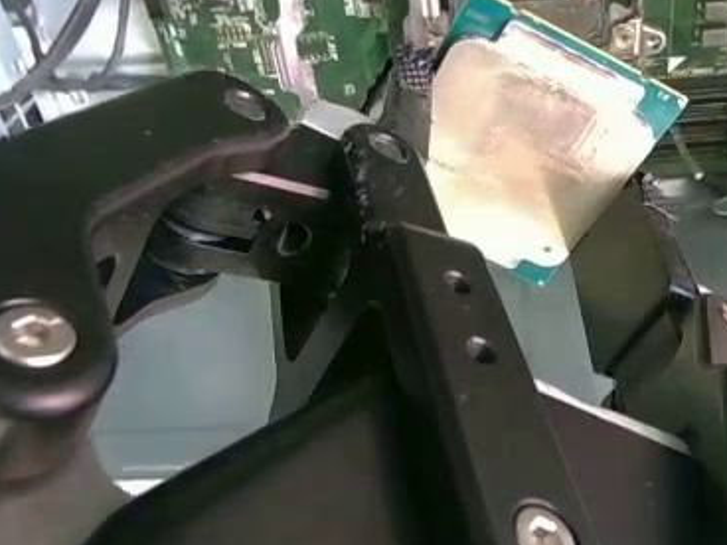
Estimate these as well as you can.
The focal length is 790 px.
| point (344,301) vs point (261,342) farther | point (261,342) |
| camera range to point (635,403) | 113 mm |
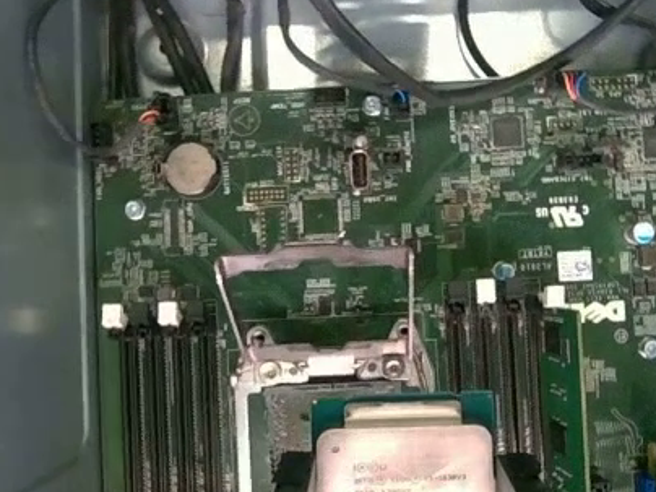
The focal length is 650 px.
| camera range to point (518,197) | 244 mm |
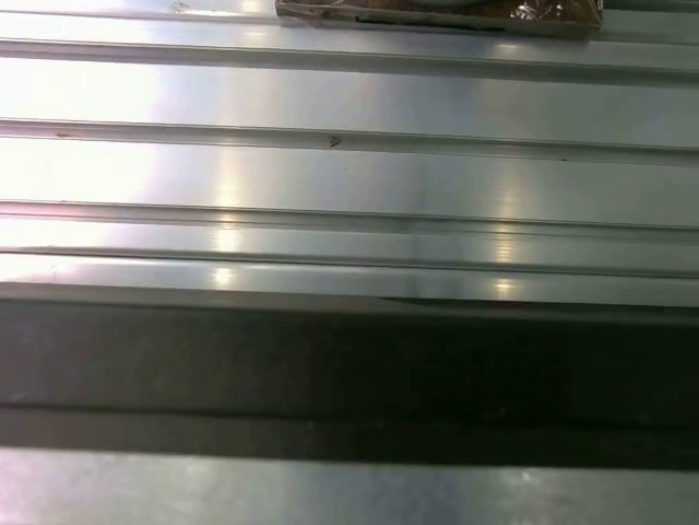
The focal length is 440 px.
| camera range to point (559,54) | 215 mm |
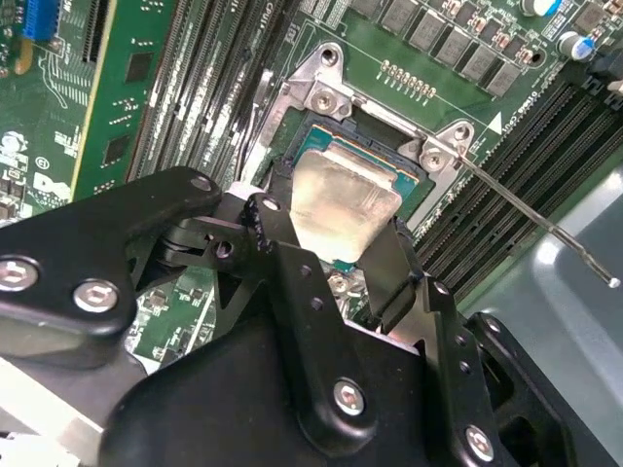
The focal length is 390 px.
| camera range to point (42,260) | 61 mm |
